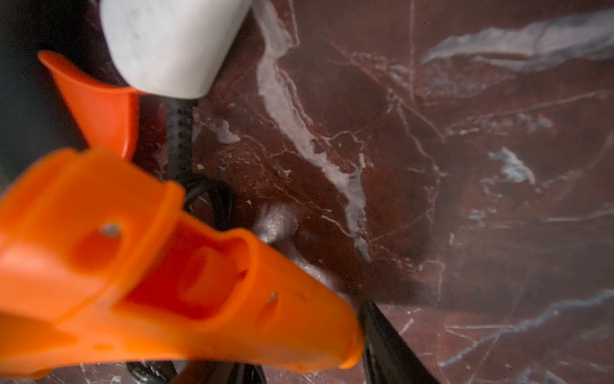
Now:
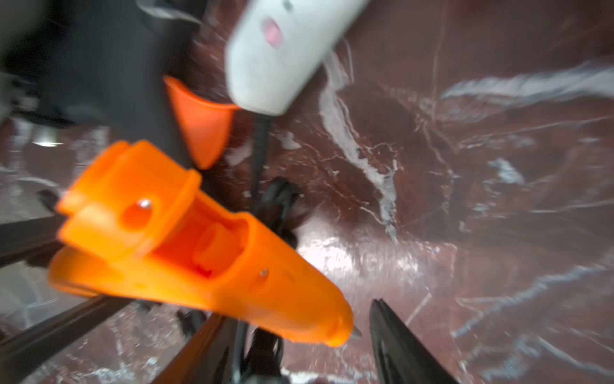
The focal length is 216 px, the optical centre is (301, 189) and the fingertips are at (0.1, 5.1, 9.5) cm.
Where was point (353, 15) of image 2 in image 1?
out of view
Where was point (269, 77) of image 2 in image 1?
[161, 39]
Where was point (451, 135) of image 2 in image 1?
[437, 116]
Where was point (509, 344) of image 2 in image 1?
[509, 378]
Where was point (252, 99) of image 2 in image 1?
[148, 75]
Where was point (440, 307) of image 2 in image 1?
[425, 334]
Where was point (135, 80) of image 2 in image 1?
out of view
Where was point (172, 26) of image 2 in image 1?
out of view
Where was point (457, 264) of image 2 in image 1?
[445, 285]
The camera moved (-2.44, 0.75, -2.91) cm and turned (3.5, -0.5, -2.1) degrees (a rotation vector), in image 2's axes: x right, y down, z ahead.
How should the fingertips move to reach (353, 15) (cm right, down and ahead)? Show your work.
Same point in image 1: out of view, so can't triangulate
Depth by eye ≈ 8.4 cm
Right of the camera ≈ 2.0 cm
Down from the camera ≈ -6.3 cm
From the fingertips = (right, down, depth) - fingertips = (2.0, -6.3, 8.4) - (0.1, 5.1, 9.5) = (1.9, -11.4, -1.1) cm
Between the fingers? no
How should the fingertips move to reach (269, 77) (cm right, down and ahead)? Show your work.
Same point in image 1: (161, 39)
Lens distortion: small
Without the rotation = (161, 39) rotated by (-3.5, 0.5, 2.1) degrees = (174, 54)
Shift in x = 174 - 269 = -95 px
Pixels from centre = 174 - 301 = -127 px
Depth = (focal length × move right - pixels from centre × move ahead) / shift = (216 × (-2.44) - (-127) × (-2.91)) / (-95) = (-527.04 - 369.57) / (-95) = -896.61 / (-95) = 9.4 cm
Right of the camera ≈ -1.4 cm
Down from the camera ≈ -4.5 cm
From the fingertips = (right, down, depth) - fingertips = (-1.4, -4.5, 9.4) - (0.1, 5.1, 9.5) = (-1.5, -9.6, -0.1) cm
Between the fingers? no
